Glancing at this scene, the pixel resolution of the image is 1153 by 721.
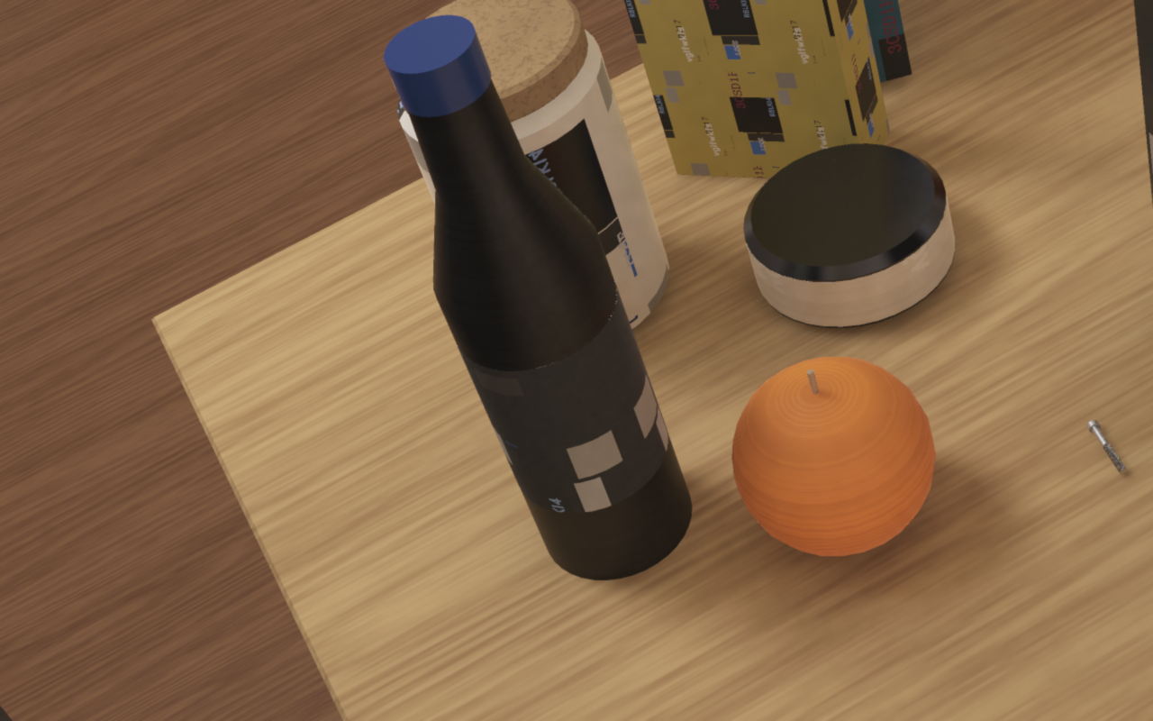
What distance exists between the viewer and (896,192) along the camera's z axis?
0.79 metres

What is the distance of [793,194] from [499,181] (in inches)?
8.74

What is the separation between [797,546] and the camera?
686 millimetres

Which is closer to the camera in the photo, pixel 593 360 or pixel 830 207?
pixel 593 360

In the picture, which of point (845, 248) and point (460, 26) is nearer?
point (460, 26)

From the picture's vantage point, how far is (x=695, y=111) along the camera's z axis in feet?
2.82

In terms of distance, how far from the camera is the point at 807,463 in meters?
0.66

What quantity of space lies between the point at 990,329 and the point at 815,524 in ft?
0.48

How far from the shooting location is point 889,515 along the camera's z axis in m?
0.67

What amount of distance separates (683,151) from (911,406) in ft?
0.79

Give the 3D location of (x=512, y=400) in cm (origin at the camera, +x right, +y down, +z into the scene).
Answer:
(-2.2, 1.4, 66.5)

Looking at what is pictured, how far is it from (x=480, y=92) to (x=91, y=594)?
1.23 metres

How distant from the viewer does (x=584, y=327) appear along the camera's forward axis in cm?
64.9

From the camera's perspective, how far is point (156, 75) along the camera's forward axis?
7.702ft

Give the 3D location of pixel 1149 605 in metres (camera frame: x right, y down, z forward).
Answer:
(0.196, 0.084, 0.654)

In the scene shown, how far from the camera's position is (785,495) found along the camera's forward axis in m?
0.67

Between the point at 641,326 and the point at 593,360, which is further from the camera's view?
the point at 641,326

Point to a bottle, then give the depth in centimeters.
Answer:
(539, 321), 63.8 centimeters
